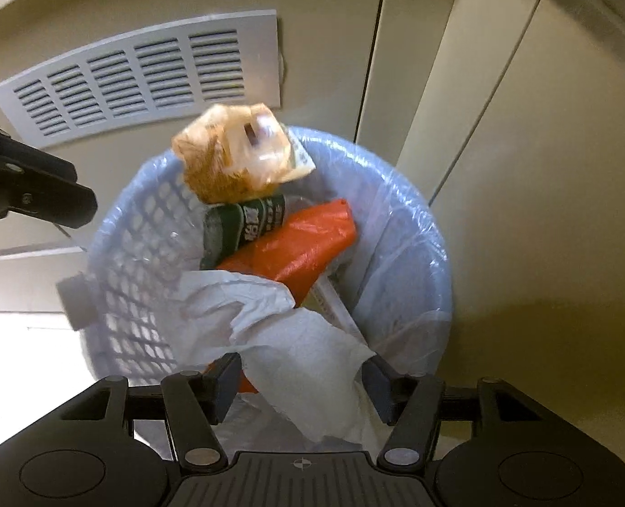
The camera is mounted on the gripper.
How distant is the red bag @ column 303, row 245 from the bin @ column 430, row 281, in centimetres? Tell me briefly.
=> Around 8.0 cm, point to point.
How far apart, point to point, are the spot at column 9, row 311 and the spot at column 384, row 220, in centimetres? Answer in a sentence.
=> My estimate is 95.3 cm.
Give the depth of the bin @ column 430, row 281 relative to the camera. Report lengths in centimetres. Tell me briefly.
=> Looks like 19.3 cm.
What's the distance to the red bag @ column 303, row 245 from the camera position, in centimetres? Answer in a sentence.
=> The red bag @ column 303, row 245 sits about 20.8 cm away.
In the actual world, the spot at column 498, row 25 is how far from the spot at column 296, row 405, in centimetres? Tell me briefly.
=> Just about 18.3 cm.
